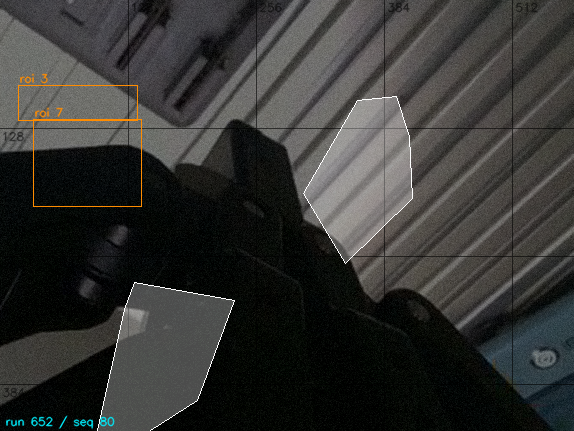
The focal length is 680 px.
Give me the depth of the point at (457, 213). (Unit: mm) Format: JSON {"estimate_mm": 416}
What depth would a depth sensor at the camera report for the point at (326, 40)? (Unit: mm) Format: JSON {"estimate_mm": 353}
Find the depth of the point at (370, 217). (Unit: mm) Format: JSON {"estimate_mm": 411}
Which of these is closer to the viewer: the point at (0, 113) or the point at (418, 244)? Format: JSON {"estimate": "point at (0, 113)"}
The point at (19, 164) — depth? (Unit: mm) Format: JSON {"estimate_mm": 98}
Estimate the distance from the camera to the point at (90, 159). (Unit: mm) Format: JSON {"estimate_mm": 107}
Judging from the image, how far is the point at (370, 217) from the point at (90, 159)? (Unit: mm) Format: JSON {"estimate_mm": 315}
